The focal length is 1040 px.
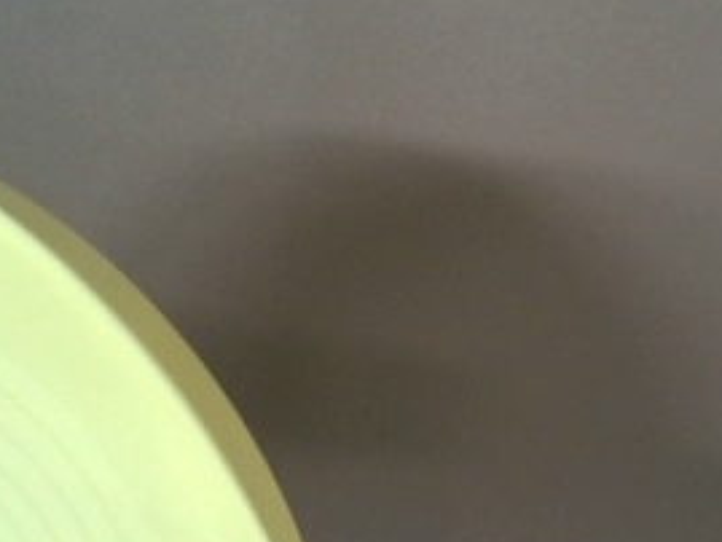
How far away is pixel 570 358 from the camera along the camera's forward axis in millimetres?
274

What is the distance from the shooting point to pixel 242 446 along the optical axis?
0.482ft

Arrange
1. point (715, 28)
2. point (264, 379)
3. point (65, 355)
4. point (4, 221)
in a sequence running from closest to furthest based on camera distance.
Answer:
point (4, 221) → point (65, 355) → point (715, 28) → point (264, 379)

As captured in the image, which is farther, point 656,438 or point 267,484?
point 656,438

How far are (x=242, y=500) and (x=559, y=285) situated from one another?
0.486 ft

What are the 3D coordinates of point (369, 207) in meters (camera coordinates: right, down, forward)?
(0.002, -0.016, 0.280)

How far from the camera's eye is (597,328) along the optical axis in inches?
10.57

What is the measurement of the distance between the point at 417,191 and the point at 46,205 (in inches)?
4.57

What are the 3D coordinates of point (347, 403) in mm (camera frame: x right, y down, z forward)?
(-4, 39, 301)

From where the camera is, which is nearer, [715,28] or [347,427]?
[715,28]

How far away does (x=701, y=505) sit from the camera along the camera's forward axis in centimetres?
27.3

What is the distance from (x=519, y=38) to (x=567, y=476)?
118 mm

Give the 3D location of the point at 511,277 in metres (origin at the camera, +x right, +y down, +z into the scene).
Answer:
(0.040, 0.002, 0.272)

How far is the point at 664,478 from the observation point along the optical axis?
274mm

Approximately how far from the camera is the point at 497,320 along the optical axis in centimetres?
27.7

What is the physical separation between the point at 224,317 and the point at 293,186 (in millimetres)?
47

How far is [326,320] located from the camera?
29.5 centimetres

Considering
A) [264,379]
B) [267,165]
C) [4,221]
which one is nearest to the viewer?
[4,221]

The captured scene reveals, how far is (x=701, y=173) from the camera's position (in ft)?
0.815

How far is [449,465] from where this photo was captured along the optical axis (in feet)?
0.970

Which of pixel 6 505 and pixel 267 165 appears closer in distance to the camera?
pixel 6 505

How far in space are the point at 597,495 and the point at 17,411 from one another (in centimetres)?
17.0

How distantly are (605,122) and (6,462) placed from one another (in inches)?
6.20
